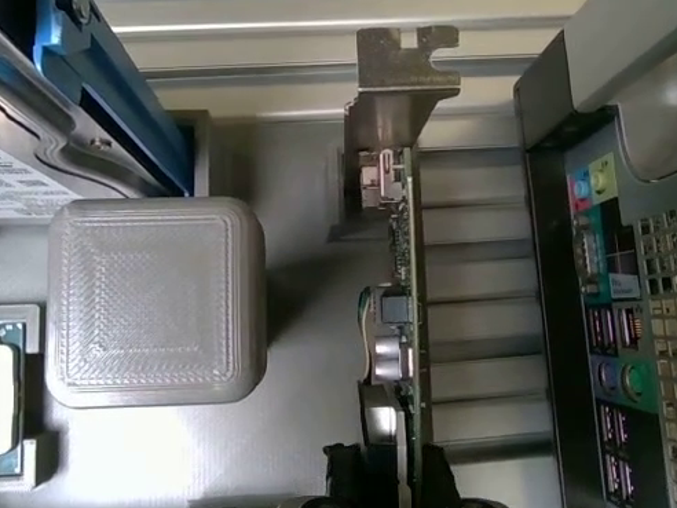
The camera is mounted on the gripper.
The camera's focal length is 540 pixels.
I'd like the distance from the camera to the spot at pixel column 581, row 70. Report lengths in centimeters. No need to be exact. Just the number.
17
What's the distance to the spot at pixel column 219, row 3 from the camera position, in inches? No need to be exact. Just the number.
9
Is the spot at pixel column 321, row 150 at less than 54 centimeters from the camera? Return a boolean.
True
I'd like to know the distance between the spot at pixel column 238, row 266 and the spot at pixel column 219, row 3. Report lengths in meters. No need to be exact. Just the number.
0.20
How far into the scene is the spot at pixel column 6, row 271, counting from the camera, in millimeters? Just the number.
207
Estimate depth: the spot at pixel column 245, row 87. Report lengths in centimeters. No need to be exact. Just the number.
23
